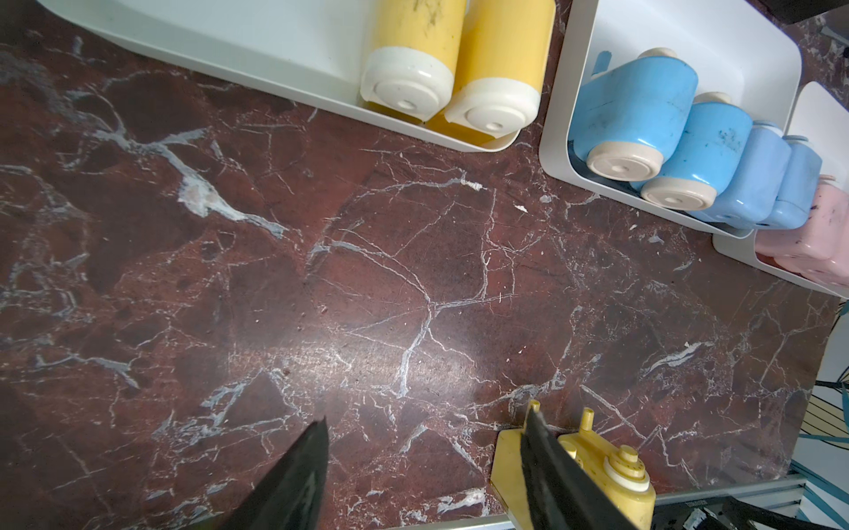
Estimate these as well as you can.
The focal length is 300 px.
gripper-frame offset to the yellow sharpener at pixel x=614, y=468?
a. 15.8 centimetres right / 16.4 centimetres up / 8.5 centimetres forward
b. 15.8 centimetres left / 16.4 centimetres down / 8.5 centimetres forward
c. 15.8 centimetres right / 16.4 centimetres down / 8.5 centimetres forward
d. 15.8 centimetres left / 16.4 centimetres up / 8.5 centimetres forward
c
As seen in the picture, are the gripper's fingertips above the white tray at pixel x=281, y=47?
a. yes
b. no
b
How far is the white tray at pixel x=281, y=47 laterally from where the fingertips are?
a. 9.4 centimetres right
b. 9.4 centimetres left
b
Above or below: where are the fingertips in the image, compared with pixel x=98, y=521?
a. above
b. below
a
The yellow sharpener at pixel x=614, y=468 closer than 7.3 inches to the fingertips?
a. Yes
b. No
b
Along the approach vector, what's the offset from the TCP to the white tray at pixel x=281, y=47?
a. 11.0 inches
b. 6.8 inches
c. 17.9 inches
b
